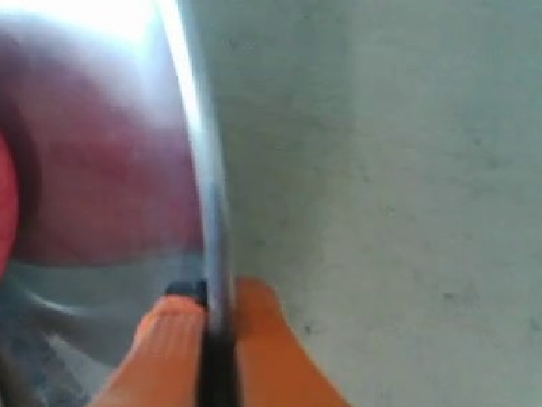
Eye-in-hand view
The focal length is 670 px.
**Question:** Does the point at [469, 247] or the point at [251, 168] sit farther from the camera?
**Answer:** point at [251, 168]

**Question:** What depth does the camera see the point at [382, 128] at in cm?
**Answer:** 15.2

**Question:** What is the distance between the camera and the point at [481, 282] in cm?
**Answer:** 14.6

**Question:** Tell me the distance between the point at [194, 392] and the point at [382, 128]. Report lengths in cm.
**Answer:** 8.7

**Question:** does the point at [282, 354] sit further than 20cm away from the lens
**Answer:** no

